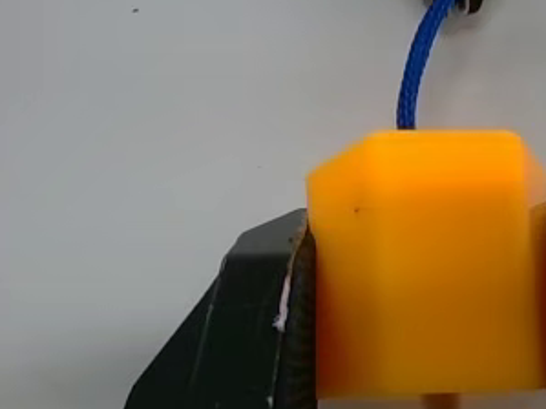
The depth of the yellow-orange block @ <426, 263> is 7.9 cm.
Between the surface at <240, 249> and the surface at <99, 6>, the more distant from the lens is the surface at <99, 6>.
As the crow flies, the yellow-orange block @ <426, 263> to the surface at <240, 249> is 2.1 cm.
In the comparison between the surface at <304, 367> and the surface at <147, 238>, the closer to the camera is the surface at <304, 367>.
The surface at <154, 203> is at a depth of 11.1 cm.
Measured point to point, the surface at <304, 367> and the surface at <147, 238> are 4.2 cm apart.
Going straight from the surface at <163, 95> to the surface at <88, 84> covers 1.2 cm.
